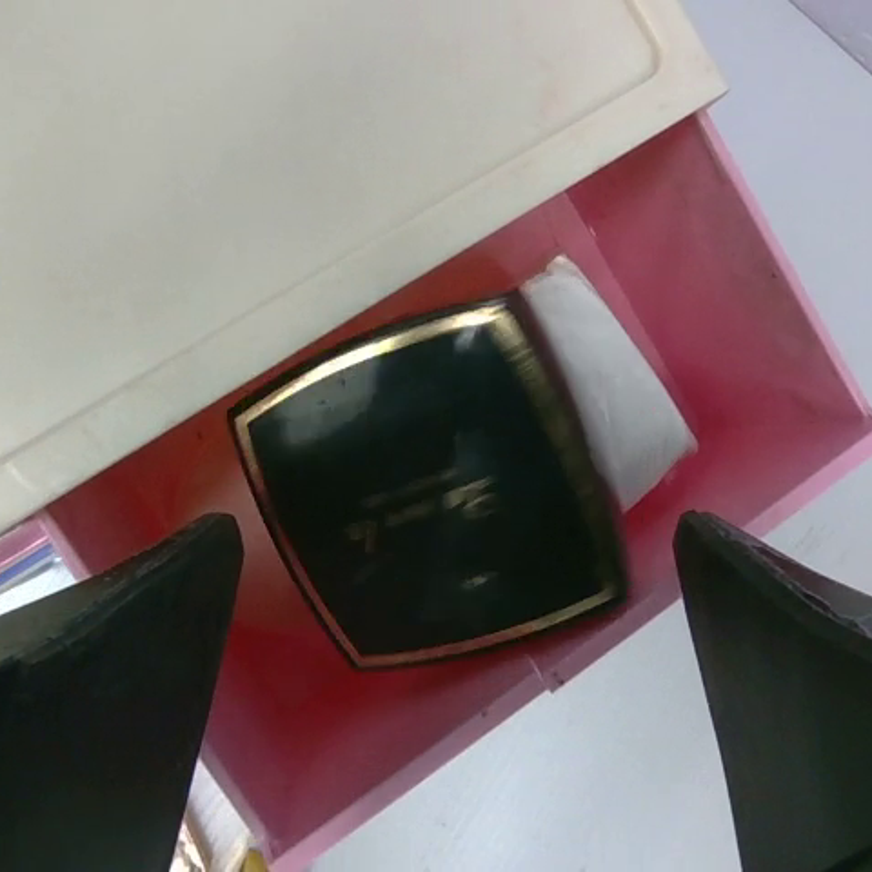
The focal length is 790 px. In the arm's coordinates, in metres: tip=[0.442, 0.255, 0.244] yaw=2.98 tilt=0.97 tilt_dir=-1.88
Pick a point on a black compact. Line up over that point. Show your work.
Black compact: pixel (436, 507)
Spot straight below the gripper: (454, 527)
Offset right in the picture ≈ -0.005 m
Offset up in the picture ≈ 0.004 m
Picture right, in the arm's axes = (cos(yaw), sin(yaw)) = (cos(2.98), sin(2.98)) = (-0.987, 0.161)
Picture up, in the arm's axes = (-sin(yaw), cos(yaw)) = (-0.161, -0.987)
Move = offset right * picture right + offset up * picture up = -0.005 * (-0.987, 0.161) + 0.004 * (-0.161, -0.987) = (0.004, -0.005) m
New position = tip + move = (0.442, 0.255) + (0.004, -0.005) = (0.446, 0.250) m
Distance to move = sqrt(0.004^2 + (-0.005)^2) = 0.006 m
Lined up before moving (within 0.02 m)? 0.006 < 0.02, so yes
